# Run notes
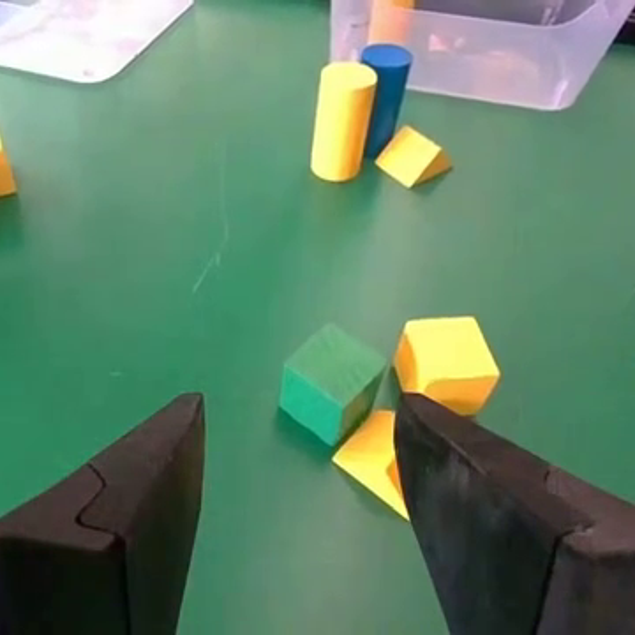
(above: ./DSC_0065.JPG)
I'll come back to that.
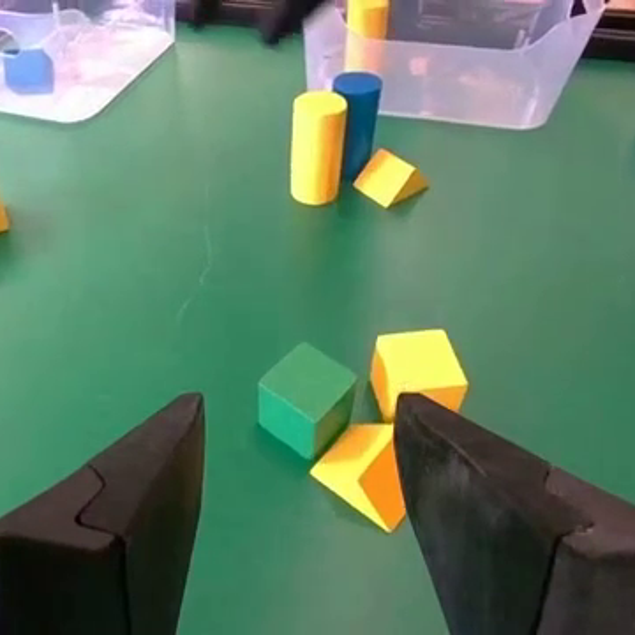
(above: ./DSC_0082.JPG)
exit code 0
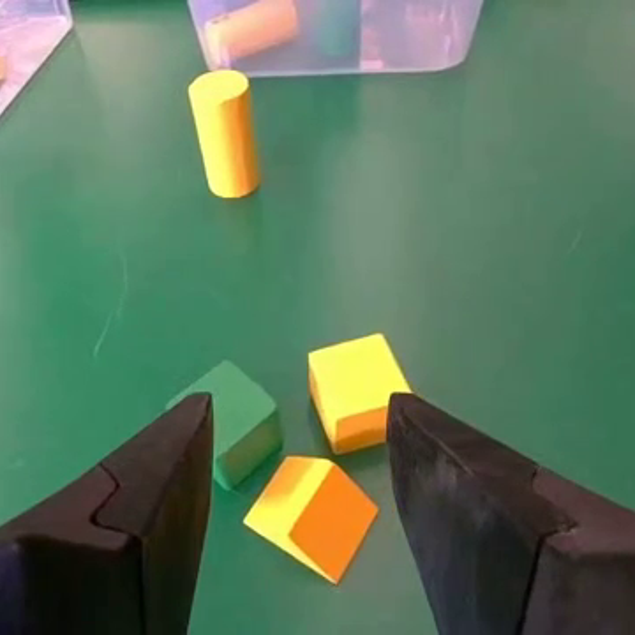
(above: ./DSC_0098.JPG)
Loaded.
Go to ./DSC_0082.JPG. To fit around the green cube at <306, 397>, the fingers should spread 1.6 in.
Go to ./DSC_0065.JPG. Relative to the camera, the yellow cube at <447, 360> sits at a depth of 8.8 in.
